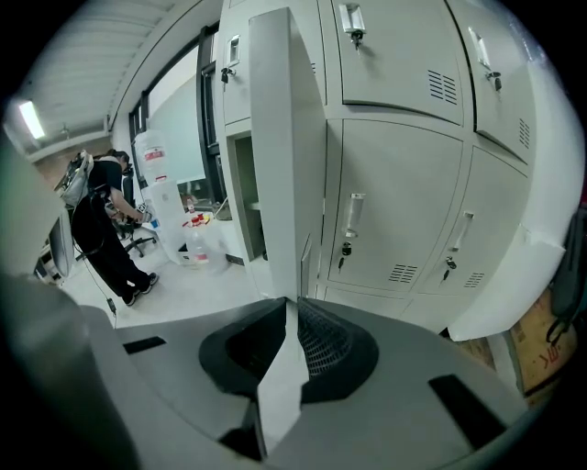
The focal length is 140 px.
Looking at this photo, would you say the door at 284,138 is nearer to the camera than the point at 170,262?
yes

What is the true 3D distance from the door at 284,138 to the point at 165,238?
The 3D distance between the door at 284,138 and the point at 165,238 comes to 163.5cm.

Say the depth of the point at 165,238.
Relative to the camera, the point at 165,238 sits at a depth of 110.2cm.

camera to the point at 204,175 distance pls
From the viewpoint of this photo, the point at 204,175 is 137.7cm away.

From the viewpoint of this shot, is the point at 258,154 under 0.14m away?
yes

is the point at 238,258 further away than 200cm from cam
no

